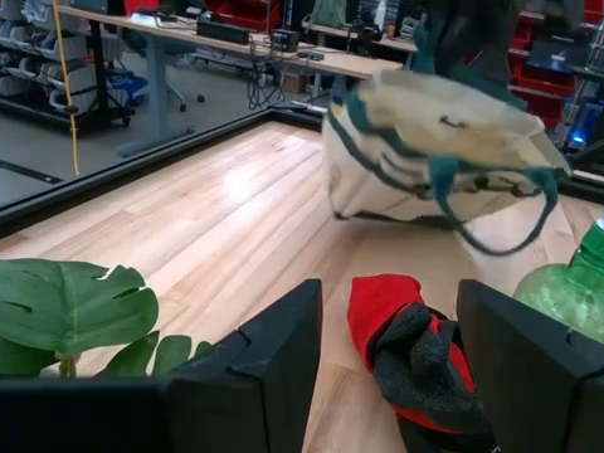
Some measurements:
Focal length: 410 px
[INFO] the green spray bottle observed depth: 0.290 metres
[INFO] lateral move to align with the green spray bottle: right by 0.144 metres
